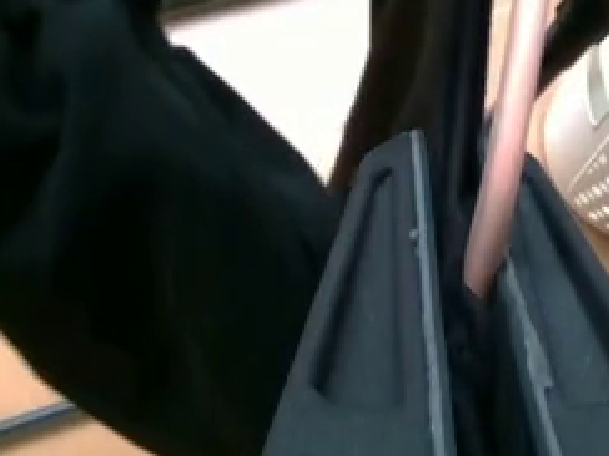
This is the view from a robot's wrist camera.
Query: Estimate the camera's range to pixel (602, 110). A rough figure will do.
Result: 92 centimetres
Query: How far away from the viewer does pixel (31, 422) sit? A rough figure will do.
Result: 117 centimetres
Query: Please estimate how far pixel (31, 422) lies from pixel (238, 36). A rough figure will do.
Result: 65 centimetres
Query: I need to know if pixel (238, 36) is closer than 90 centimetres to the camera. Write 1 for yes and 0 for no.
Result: 0
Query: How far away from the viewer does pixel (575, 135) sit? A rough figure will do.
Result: 110 centimetres
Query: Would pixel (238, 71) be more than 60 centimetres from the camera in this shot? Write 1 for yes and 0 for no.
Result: 1
